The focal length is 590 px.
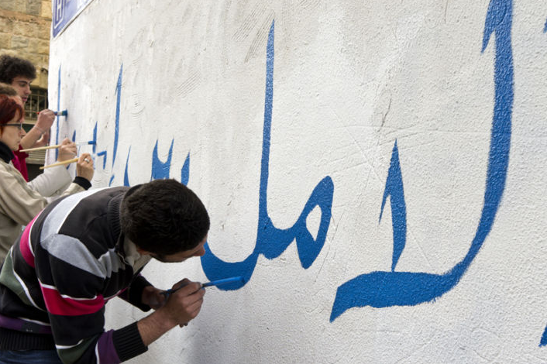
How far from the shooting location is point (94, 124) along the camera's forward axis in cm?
354

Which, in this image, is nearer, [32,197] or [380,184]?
[380,184]

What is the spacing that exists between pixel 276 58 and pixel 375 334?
3.00ft

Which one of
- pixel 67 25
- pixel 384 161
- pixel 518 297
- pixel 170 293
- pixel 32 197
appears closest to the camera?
pixel 518 297

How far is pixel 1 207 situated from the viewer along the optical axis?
247 cm

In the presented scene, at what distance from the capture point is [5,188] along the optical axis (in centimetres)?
243

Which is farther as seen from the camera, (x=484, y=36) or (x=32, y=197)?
(x=32, y=197)

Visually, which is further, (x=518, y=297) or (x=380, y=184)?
(x=380, y=184)

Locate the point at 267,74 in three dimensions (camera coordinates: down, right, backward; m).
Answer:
(-0.34, -0.02, -1.89)

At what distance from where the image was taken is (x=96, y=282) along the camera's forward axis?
5.16 ft

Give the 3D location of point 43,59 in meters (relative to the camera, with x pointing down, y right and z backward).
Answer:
(-1.91, -3.59, -9.35)

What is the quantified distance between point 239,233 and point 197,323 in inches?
17.2

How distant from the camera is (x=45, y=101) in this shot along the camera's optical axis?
9.89 meters

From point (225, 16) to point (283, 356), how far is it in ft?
3.98

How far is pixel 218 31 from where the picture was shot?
2.21m

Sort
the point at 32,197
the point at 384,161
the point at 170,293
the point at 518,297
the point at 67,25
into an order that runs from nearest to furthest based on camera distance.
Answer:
the point at 518,297 → the point at 384,161 → the point at 170,293 → the point at 32,197 → the point at 67,25

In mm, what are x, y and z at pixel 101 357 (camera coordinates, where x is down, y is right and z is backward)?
(488, -478, -1649)

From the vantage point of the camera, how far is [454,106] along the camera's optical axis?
1238 millimetres

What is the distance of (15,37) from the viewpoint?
30.1 feet

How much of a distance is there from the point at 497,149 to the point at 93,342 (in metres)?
1.20

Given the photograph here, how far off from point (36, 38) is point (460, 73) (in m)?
9.31

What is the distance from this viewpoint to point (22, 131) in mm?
2969

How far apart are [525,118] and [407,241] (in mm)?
378
